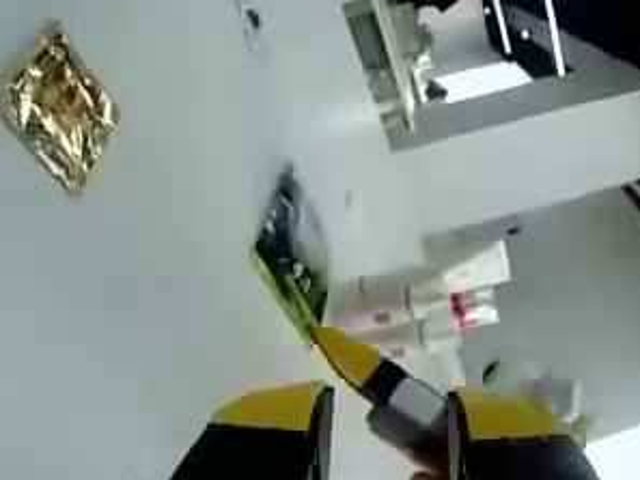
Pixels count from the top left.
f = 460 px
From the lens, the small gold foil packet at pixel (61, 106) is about 18.5 centimeters away.
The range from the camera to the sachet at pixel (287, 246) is 40.0 centimeters.
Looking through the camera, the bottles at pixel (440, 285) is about 44.5 centimeters away.
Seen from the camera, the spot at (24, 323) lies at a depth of 14.9 centimeters.
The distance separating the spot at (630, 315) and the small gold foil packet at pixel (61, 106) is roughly 331.3 centimeters.
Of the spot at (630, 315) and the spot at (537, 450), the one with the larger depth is the spot at (630, 315).
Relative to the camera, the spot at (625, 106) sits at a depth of 235.8 centimeters.
